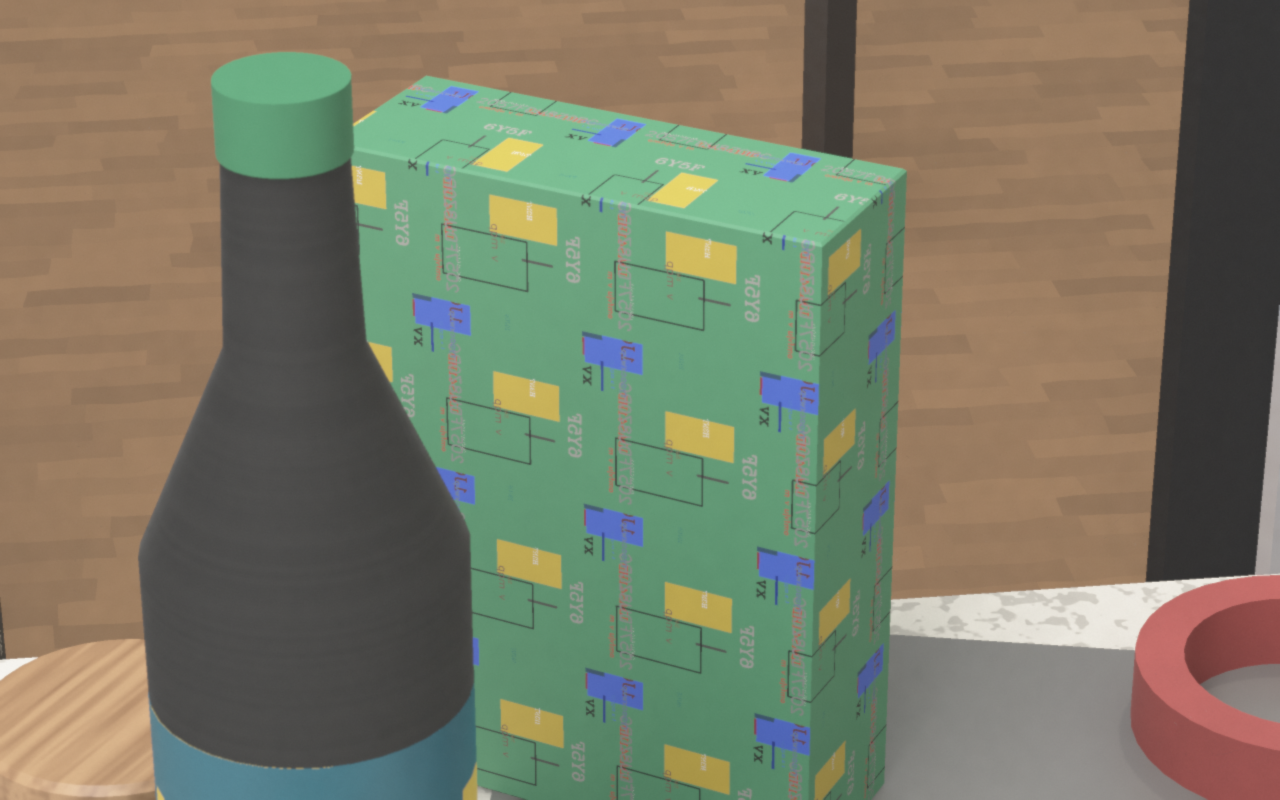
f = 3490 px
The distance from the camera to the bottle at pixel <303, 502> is 30 inches.
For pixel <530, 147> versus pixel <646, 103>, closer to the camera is pixel <530, 147>.
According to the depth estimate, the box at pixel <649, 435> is 38 inches from the camera.
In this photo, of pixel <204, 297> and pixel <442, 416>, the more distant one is pixel <204, 297>.
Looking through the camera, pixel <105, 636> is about 116 inches away.
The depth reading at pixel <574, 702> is 40 inches.
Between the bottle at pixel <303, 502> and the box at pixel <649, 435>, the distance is 8 inches.
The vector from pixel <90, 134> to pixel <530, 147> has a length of 119 inches.
